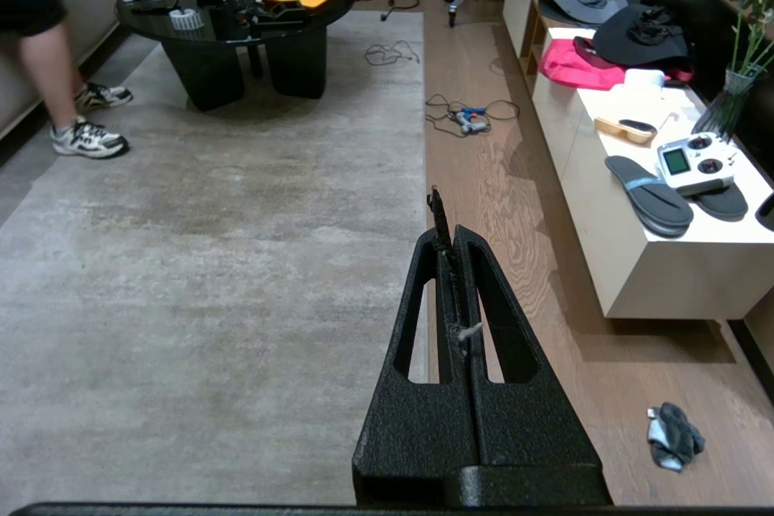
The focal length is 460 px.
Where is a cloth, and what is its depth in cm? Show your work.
Pixel: (674, 436)
Edge pixels: (651, 451), (689, 421)
Size in the image = sqrt((689 - 651)^2 + (451 - 421)^2) = 48 px
Real size: about 11.3 cm
Distance = focal length * real size / size in the image = 460 * 11.3 / 48 = 108.3 cm
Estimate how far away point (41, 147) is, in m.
1.839
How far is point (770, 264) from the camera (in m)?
1.077
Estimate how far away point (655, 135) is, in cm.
123.4
